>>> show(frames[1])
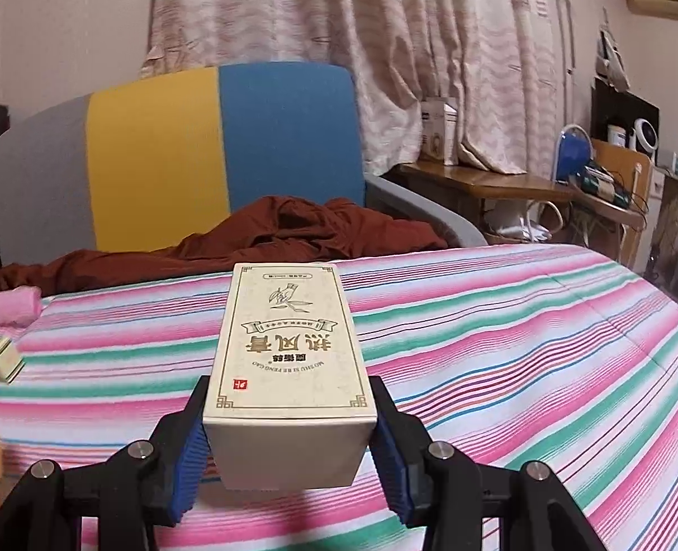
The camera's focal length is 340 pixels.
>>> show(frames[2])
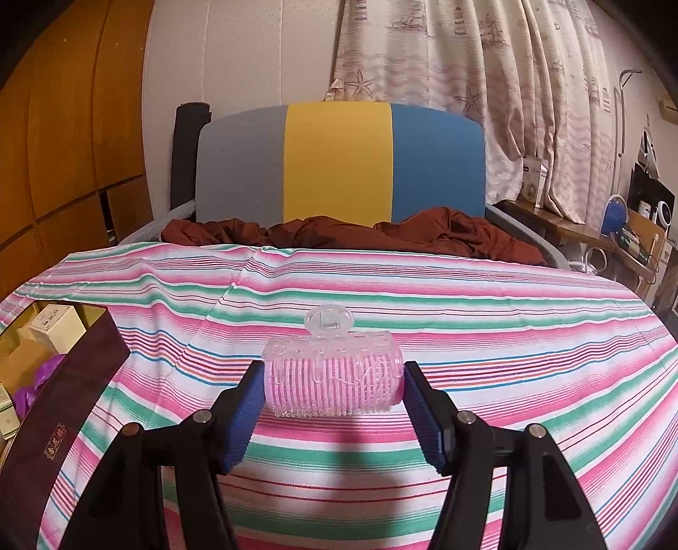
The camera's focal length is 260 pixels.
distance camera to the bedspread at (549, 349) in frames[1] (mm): 263
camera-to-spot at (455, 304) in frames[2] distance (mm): 283
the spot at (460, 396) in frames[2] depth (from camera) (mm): 174
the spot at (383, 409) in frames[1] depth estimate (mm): 100
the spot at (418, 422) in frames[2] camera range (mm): 85
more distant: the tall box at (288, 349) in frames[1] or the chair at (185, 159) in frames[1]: chair
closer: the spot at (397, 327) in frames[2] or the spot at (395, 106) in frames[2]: spot at (397, 327) in frames[2]
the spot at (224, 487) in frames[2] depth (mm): 113
